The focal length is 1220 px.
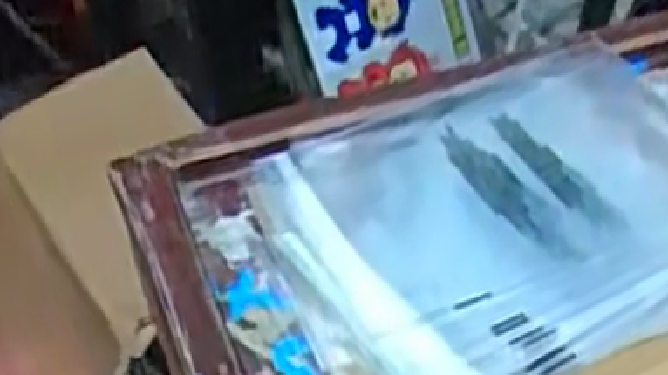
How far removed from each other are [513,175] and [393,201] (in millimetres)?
54

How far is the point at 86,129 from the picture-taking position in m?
0.859

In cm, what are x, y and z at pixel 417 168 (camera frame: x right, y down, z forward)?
(3.7, -0.8, 54.2)

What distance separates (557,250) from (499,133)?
0.249 feet

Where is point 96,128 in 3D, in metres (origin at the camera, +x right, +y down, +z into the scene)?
(-0.167, -0.042, 0.861)

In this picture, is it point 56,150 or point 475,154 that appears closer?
point 475,154

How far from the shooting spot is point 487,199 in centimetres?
52.0

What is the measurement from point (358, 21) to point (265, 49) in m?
0.583

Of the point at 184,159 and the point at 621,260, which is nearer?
the point at 621,260

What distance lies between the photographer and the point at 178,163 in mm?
561

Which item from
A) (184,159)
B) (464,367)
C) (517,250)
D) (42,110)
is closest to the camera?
(464,367)

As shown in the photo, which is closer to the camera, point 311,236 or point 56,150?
point 311,236

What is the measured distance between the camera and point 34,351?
3.014 ft

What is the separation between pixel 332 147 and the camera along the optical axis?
0.561 m

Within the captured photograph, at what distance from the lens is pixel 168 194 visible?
538 millimetres

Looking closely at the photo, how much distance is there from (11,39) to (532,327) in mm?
700

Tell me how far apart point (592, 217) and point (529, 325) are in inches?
2.82

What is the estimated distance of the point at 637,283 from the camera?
480mm

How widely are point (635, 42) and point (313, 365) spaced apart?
0.258 metres

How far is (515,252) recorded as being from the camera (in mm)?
495

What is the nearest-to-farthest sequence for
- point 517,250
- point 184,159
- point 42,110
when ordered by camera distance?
point 517,250, point 184,159, point 42,110

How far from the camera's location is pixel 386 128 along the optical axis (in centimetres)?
56.4

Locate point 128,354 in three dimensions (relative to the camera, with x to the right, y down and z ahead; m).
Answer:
(-0.117, 0.095, 0.687)
